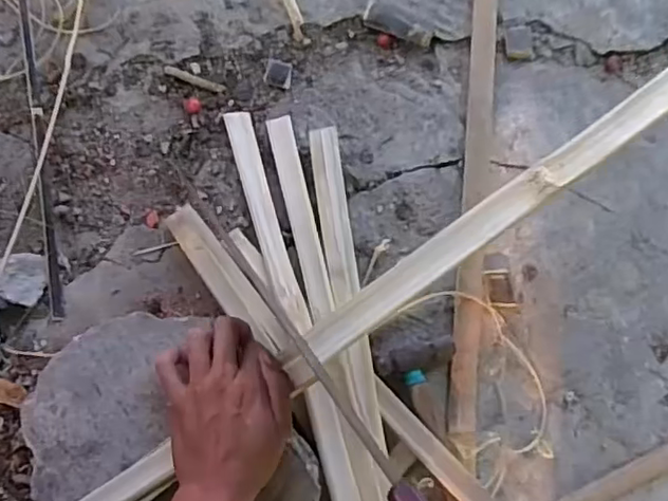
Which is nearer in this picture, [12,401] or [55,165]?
[12,401]

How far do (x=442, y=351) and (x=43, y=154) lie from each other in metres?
0.433

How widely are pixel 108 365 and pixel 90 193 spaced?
0.186m

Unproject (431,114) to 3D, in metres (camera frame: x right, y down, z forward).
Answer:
(0.093, -0.137, 0.706)

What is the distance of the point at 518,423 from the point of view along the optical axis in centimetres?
65.7

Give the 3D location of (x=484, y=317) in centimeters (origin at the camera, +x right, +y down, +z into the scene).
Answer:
(14.1, 6.9, 66.1)

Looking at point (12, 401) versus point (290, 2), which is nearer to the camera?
point (12, 401)

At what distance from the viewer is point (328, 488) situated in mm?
562

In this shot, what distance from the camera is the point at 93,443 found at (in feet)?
1.758

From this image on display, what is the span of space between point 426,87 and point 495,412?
0.342m

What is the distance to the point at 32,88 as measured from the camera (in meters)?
0.621

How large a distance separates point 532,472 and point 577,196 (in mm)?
284

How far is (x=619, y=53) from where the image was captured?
757 mm

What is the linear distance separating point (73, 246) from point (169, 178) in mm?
120

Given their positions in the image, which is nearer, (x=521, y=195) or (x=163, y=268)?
(x=521, y=195)

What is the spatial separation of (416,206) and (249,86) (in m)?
0.214

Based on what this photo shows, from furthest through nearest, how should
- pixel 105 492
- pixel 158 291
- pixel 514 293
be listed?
pixel 514 293 > pixel 158 291 > pixel 105 492

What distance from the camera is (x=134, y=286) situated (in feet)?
2.003

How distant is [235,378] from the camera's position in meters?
0.499

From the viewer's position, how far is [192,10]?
0.689 m

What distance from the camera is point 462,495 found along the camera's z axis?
1.942 feet

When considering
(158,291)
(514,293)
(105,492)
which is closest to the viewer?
(105,492)

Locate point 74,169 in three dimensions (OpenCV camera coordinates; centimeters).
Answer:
(-26.7, -8.2, 62.5)
